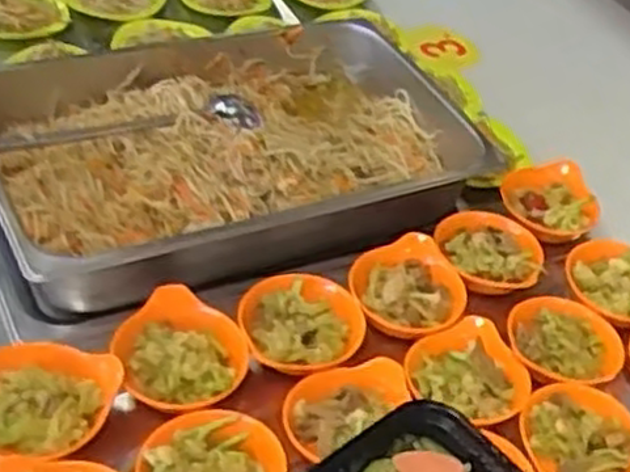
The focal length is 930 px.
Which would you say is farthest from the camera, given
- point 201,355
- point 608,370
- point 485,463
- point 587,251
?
point 587,251

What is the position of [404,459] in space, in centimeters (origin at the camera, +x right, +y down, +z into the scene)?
(4.8, 12.1, 50.5)

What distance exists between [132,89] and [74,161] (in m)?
0.112

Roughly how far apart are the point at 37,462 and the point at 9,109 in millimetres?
420

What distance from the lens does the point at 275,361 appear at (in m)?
0.828

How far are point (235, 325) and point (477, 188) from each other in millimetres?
381

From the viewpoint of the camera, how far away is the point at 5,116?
0.999 metres

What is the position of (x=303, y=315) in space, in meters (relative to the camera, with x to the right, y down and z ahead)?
(-0.011, 0.075, 0.881)

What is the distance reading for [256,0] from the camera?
4.200 feet

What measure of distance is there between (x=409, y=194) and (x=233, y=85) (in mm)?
252

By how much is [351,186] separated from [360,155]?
5.7cm

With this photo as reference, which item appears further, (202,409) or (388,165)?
(388,165)

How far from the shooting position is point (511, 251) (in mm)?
970

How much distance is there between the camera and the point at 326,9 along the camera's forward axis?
1.287 m

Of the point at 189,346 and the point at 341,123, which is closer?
the point at 189,346

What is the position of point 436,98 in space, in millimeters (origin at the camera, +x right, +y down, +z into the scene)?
(148, -167, 1132)

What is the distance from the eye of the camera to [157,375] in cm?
80.2

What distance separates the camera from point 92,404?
775 millimetres

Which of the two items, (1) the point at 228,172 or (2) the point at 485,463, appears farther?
(1) the point at 228,172

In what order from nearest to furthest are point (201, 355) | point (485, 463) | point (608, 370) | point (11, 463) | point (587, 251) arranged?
1. point (485, 463)
2. point (11, 463)
3. point (201, 355)
4. point (608, 370)
5. point (587, 251)

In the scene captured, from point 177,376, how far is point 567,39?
125.9 centimetres

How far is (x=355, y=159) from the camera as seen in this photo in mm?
1040

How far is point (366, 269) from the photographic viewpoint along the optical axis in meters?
0.934
